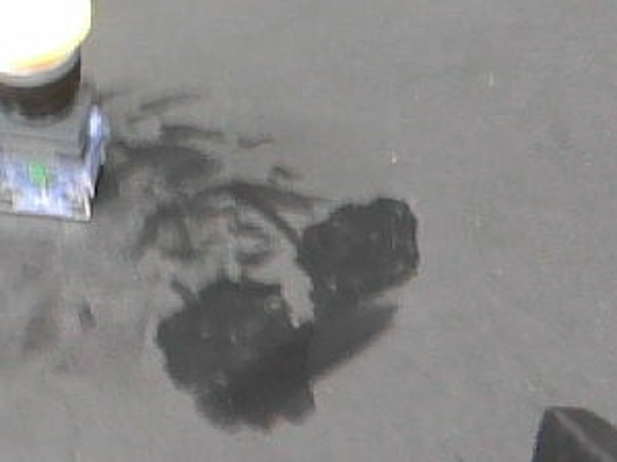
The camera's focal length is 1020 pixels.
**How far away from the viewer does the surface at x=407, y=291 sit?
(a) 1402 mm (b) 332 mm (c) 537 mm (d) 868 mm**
b

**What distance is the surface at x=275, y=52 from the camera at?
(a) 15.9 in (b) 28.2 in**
a

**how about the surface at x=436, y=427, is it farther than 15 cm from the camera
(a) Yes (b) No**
a

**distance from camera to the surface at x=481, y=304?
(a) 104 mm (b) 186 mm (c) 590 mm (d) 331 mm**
d

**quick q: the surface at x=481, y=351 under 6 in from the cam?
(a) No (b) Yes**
a

